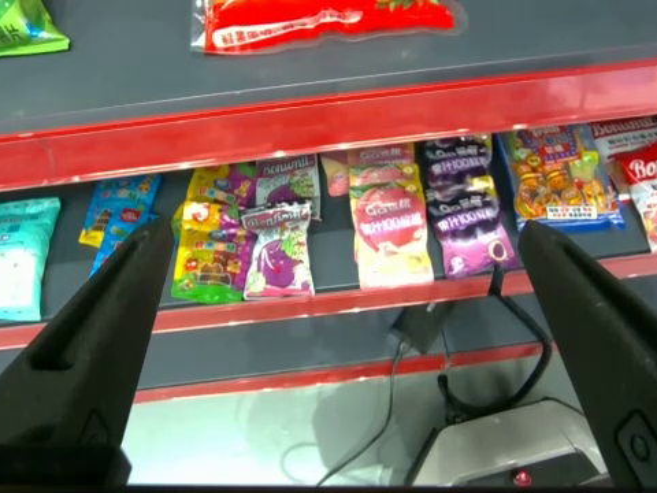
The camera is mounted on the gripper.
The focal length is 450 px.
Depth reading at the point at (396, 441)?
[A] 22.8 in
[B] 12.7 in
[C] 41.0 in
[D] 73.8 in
C
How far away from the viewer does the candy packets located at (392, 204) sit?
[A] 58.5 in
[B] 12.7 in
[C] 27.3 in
C
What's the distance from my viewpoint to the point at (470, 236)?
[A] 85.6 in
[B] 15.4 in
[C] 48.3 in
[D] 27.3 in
D
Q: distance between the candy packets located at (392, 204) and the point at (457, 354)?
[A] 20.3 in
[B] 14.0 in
A
